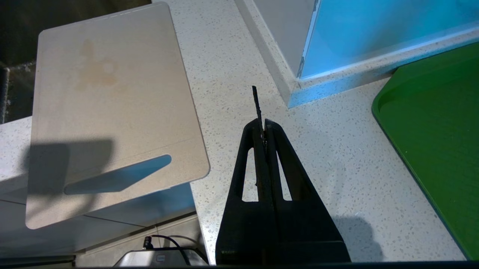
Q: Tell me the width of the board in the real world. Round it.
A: 25 centimeters
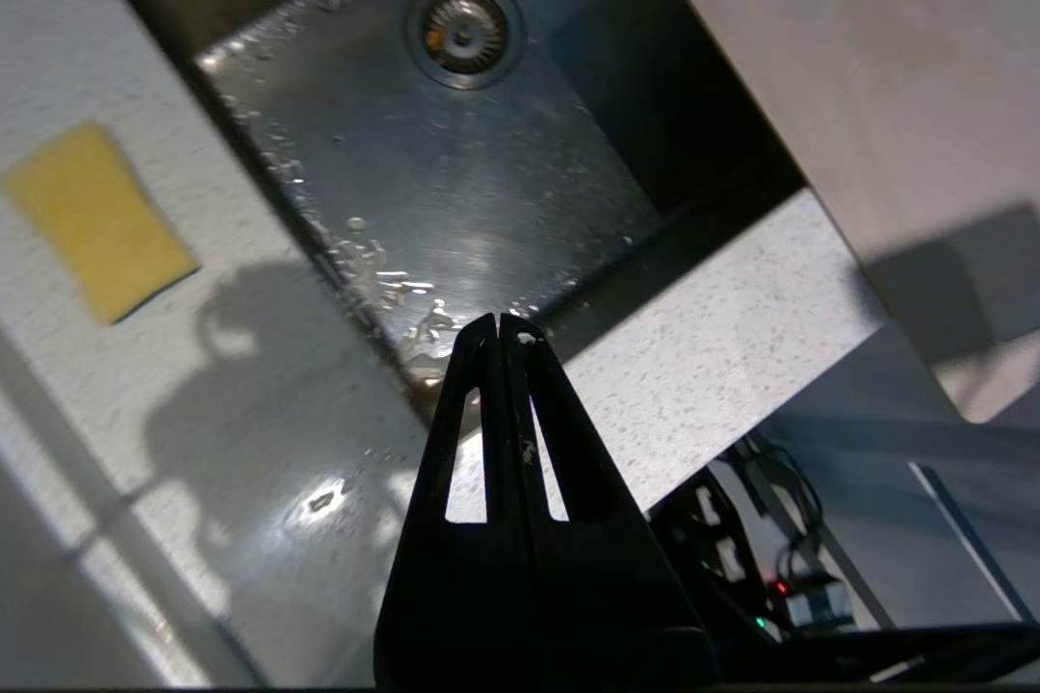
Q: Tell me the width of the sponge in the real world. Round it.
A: 6 centimeters
